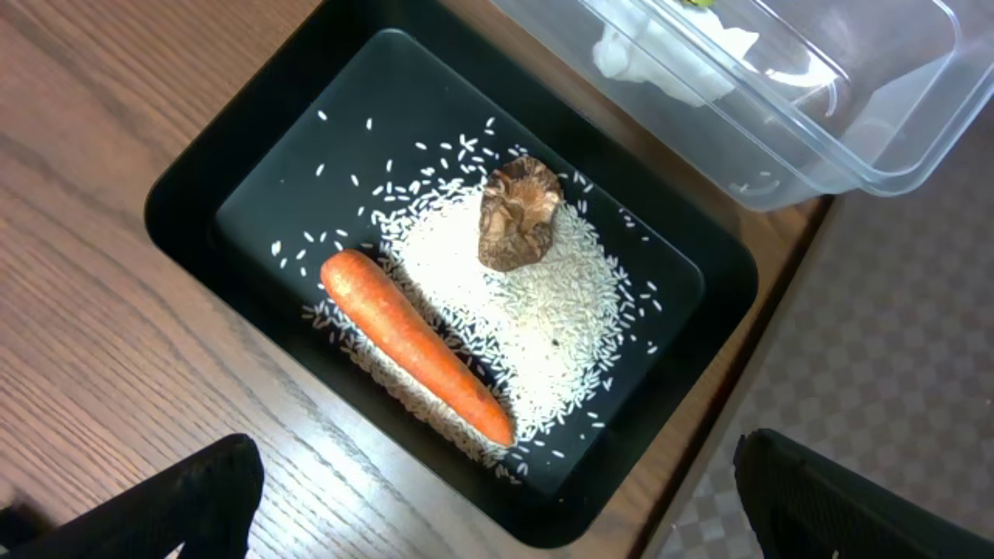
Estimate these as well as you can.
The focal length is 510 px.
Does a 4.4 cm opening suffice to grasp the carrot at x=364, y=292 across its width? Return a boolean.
True
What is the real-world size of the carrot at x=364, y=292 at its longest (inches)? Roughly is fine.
5 in.
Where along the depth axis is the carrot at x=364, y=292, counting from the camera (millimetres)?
253 mm.
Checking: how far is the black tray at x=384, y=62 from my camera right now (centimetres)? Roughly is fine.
30 cm.
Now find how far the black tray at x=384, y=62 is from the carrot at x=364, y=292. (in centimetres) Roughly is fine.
14 cm.
